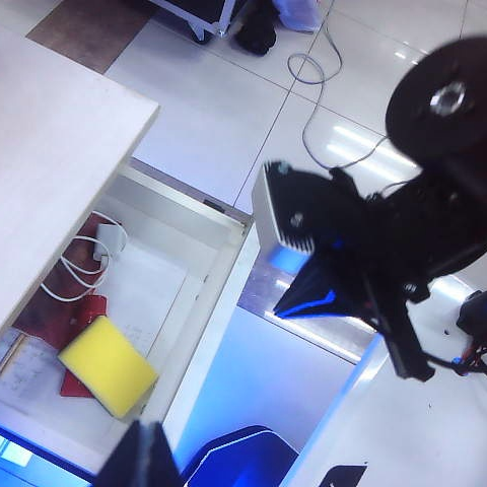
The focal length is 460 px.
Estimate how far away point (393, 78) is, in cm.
195.9
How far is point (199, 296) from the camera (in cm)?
62.5
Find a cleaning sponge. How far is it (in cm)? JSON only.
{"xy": [108, 365], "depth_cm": 53.7}
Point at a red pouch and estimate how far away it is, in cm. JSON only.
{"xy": [81, 316], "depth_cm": 58.6}
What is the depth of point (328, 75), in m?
1.891
